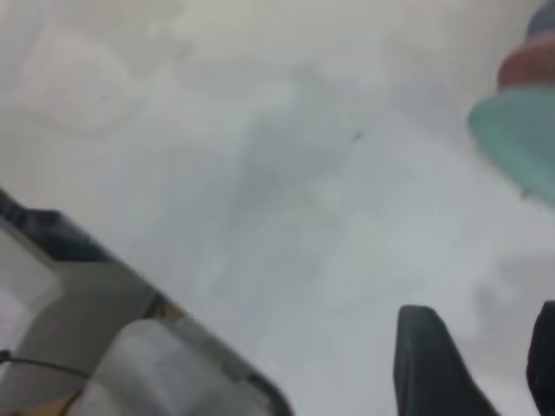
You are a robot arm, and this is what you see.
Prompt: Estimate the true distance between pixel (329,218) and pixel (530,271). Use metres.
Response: 0.171 m

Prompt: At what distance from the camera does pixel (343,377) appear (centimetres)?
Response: 46.9 cm

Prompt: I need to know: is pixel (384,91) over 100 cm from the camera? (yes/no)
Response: no

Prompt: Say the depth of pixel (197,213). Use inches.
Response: 21.1 in

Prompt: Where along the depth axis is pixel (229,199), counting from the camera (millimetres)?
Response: 525 mm

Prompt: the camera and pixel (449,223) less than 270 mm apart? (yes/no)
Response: no

